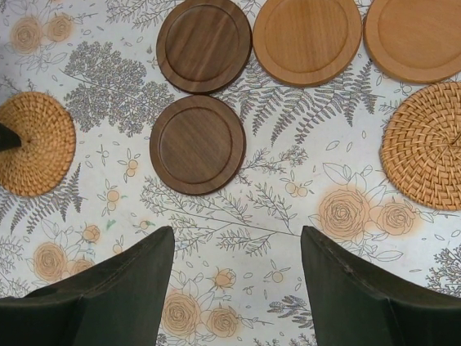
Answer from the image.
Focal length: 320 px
Is the horizontal gap from the small woven coaster at x=29, y=169 to the left edge bigger than half the image width?
No.

Which side should I shove the small woven coaster at x=29, y=169 from, left or right, so it slides out of the frame across the closer side edge?
Right.

